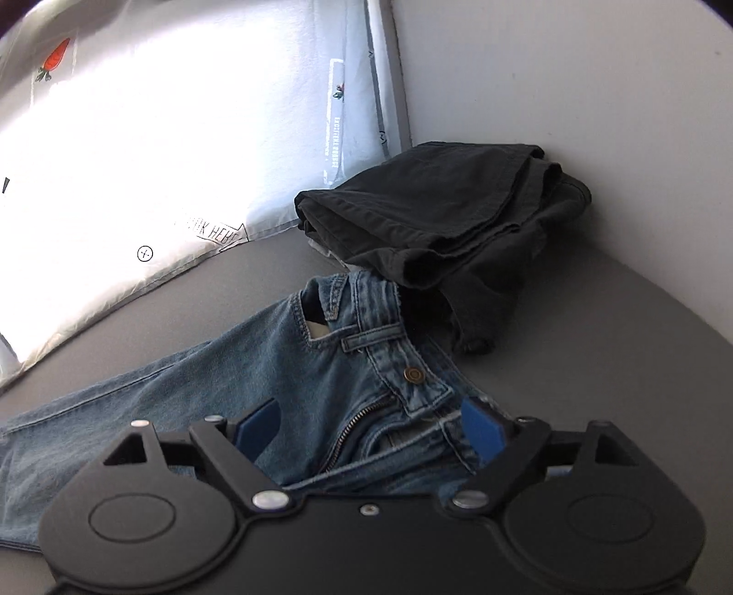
**Question:** Find the depth of the surface at (241, 275). [mm] Roughly is fine.
**Answer:** It's about 445mm away.

**Question:** Give a pixel on any waistband, and its distance along the optical axis in mm. Write 'unknown' for anything that's not in the picture.
**Answer:** (380, 339), 277mm

**Question:** I'd like the distance from the camera to the bright white printed sheet at (138, 160). [mm] Roughly is fine. Write 'unknown' for anything that's not in the picture.
**Answer:** About 374mm.

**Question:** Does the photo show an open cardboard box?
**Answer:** no

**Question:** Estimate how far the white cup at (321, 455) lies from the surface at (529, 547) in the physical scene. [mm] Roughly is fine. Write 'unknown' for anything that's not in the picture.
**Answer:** unknown

